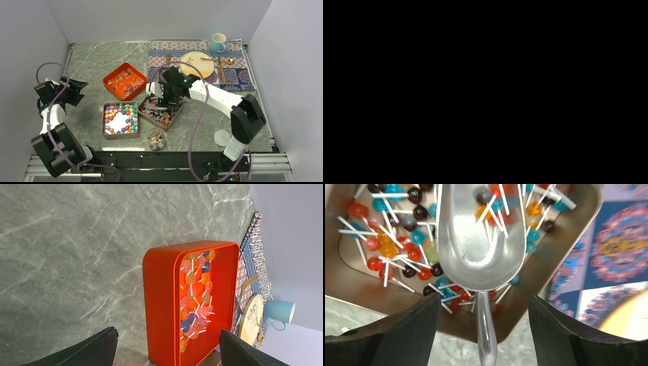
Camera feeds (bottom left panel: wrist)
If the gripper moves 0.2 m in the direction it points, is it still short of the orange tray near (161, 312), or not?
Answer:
no
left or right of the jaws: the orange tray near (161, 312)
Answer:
left
